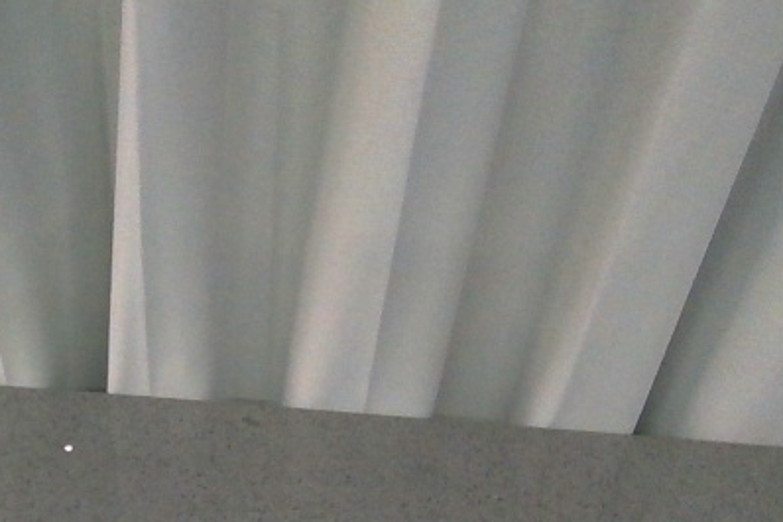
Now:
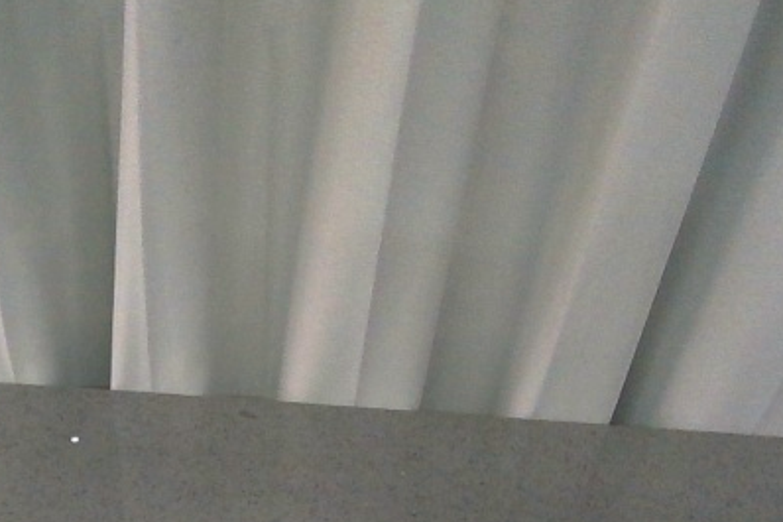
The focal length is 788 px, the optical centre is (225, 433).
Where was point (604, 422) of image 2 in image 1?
[628, 432]
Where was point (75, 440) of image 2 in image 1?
[69, 448]
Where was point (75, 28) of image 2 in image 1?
[70, 9]
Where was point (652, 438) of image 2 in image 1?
[678, 450]
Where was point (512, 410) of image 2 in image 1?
[531, 419]
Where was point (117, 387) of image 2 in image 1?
[114, 390]
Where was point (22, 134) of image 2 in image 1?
[13, 123]
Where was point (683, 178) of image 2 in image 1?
[721, 176]
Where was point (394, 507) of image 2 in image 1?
out of view
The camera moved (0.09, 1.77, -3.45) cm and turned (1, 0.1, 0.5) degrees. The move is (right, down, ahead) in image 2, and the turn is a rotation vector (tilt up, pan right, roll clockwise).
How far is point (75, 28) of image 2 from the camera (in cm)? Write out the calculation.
Match in image 1: (70, 9)
Lens distortion: small
Corrected for the turn = (70, 9) rotated by (-1, -0.1, -0.5) degrees = (66, 28)
Disparity in x = 66 - 75 = -9 px, too small to triangulate
Depth by eye ≈ 54.9 cm
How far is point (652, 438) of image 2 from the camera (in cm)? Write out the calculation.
Match in image 1: (678, 450)
Lens distortion: small
Corrected for the turn = (678, 450) rotated by (-1, -0.1, -0.5) degrees = (677, 460)
Disparity in x = 677 - 652 = 25 px
Pixels from centre = 677 - 225 = 452 px
Depth = (focal length · move right - pixels from centre · move ahead) / disparity = (788 · 0.09 - 452 · (-3.45)) / 25 = (70.92 - (-1559.4)) / 25 = 1630.32 / 25 = 65.2 cm
